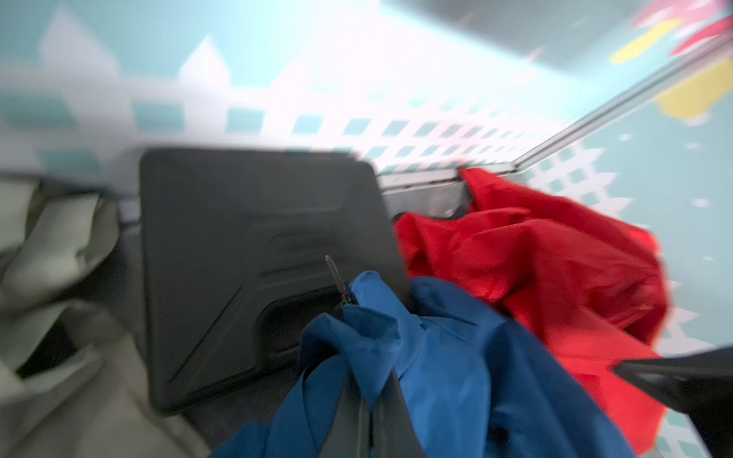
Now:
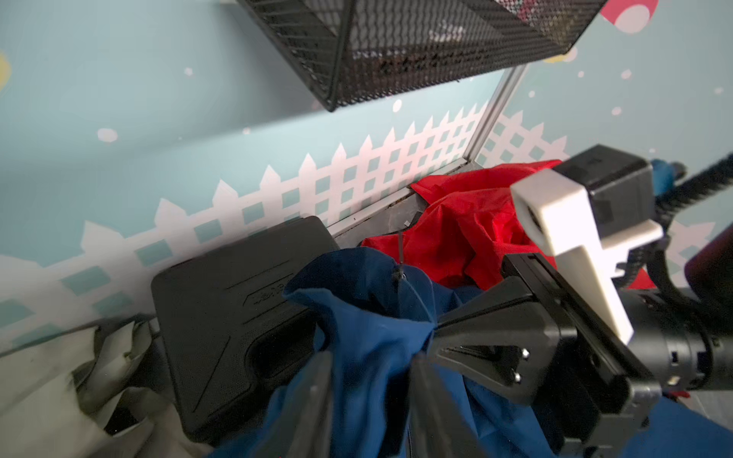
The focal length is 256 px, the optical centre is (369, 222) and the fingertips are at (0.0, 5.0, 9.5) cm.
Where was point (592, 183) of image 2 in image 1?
out of view
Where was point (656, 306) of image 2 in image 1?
out of view
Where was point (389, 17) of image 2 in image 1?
out of view
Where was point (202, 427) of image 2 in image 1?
[178, 405]
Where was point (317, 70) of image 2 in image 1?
out of view
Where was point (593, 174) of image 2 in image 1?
out of view
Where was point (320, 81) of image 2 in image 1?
out of view
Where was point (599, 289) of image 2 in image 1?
out of view
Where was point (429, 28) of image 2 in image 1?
out of view
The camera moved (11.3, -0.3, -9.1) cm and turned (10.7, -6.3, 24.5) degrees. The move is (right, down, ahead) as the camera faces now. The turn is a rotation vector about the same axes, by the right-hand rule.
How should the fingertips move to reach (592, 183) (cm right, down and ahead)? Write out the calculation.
In image 1: out of view, so can't triangulate
Depth by eye ≈ 10.7 cm
Right of the camera = (x - centre x) · depth / focal length = (592 - 369) · 10.7 / 256 = 9.3 cm
Down from the camera = (y - centre y) · depth / focal length = (183 - 222) · 10.7 / 256 = -1.6 cm
From the fingertips = (right, down, depth) - fingertips = (9.3, -1.6, 10.7) - (0.0, 5.0, 9.5) = (9.3, -6.6, 1.2) cm
Would the fingertips close on that exact spot? no
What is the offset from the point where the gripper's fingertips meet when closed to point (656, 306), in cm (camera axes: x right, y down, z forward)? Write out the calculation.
In image 1: out of view, so can't triangulate
Depth by eye ≈ 15.3 cm
Right of the camera ≈ 17.2 cm
Down from the camera ≈ 4.7 cm
From the fingertips = (right, down, depth) - fingertips = (17.2, 4.7, 15.3) - (0.0, 5.0, 9.5) = (17.2, -0.3, 5.8) cm
Would the fingertips close on that exact spot? no
